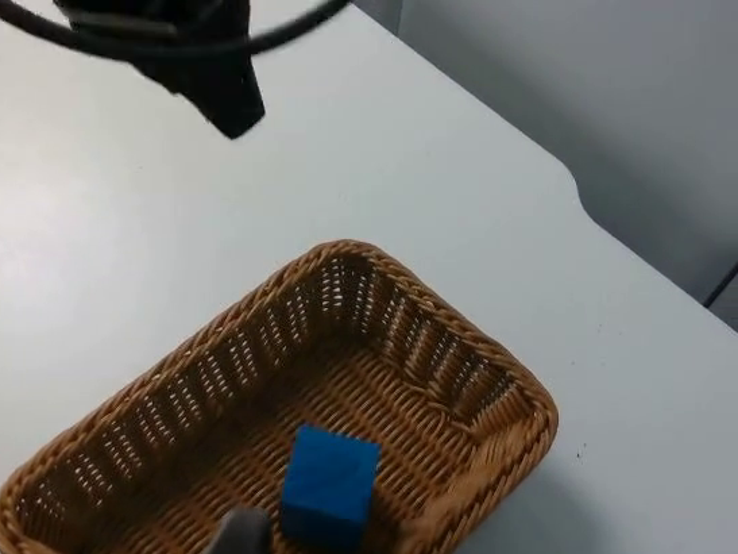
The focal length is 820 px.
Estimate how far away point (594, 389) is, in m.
0.580
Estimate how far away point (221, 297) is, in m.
0.600
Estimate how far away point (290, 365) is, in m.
0.561
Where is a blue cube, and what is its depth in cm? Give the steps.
Location: (329, 484)
Endpoints: (314, 544), (342, 434)
Size in pixels = √((342 − 314)² + (544 − 434)²) = 114 px
Real size ≈ 7.0 cm
Distance from the camera = focal length × real size ÷ size in pixels = 820 × 7.0 ÷ 114 = 50.4 cm
